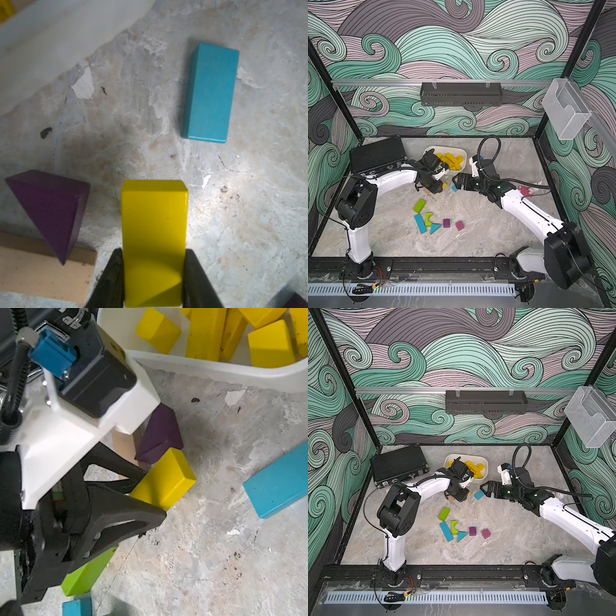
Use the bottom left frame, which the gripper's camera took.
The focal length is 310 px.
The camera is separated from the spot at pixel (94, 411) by 152 mm.
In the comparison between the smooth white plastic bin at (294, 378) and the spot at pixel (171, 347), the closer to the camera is the smooth white plastic bin at (294, 378).
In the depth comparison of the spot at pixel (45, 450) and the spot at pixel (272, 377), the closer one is the spot at pixel (45, 450).
